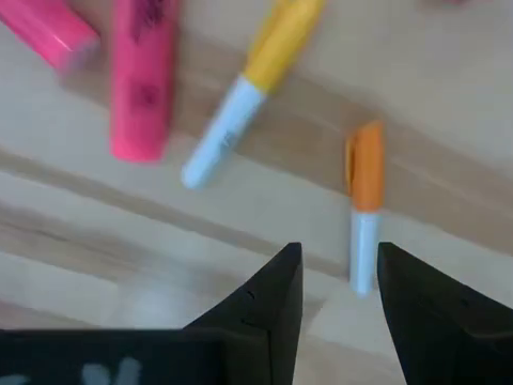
1. Swinging the camera left or right would put the pink Sharpie marker at (145,21) farther from the centre of view. Which is it?
Right
2. If the yellow-capped marker at (292,19) is dragged toward the pink Sharpie marker at (145,21), which side of the yellow-capped marker at (292,19) trails, left or right?
Right
